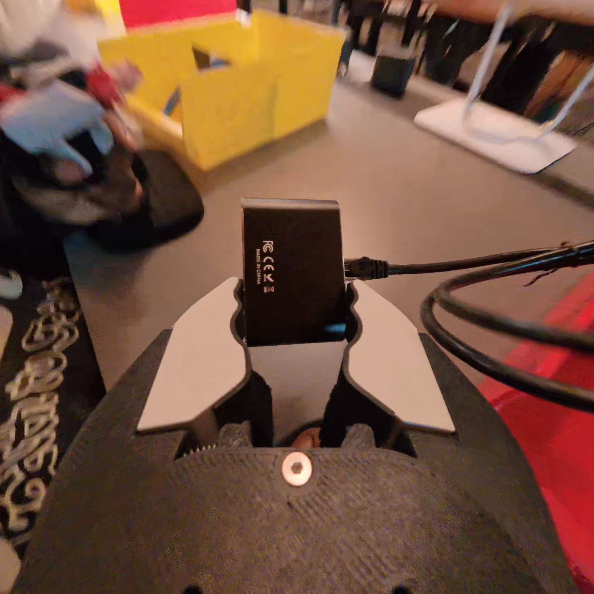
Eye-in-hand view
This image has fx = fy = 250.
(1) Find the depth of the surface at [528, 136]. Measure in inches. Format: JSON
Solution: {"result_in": 16.6}
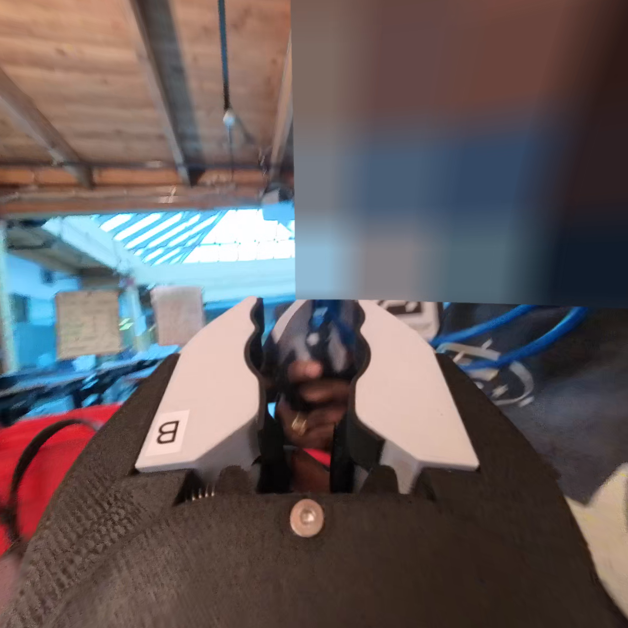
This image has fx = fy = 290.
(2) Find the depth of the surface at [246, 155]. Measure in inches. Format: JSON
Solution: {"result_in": 158.1}
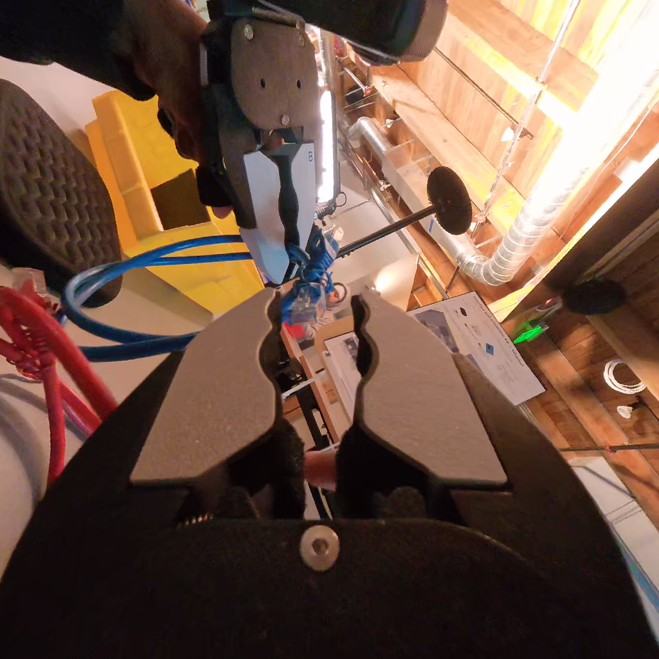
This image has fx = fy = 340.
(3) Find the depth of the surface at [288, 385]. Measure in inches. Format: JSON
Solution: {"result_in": 97.0}
